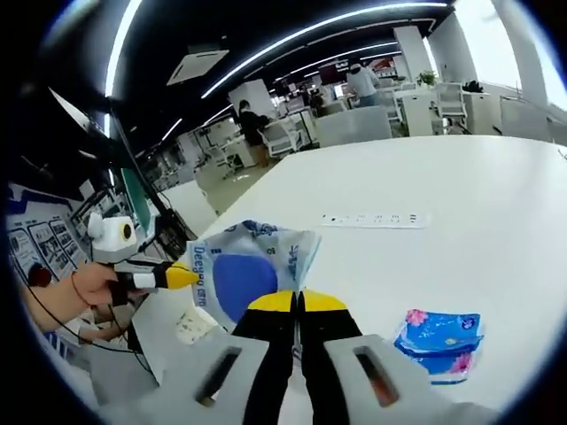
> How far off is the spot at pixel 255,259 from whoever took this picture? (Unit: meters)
The camera is 0.141 m from the spot at pixel 255,259.
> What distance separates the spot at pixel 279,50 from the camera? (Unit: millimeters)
3734 mm, roughly.
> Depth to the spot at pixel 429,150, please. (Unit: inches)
Around 21.7 in.
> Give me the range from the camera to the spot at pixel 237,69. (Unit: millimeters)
About 3660 mm from the camera.
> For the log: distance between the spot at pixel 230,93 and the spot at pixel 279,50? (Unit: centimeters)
Roughly 188.6 cm.
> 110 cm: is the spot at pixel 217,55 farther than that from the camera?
yes
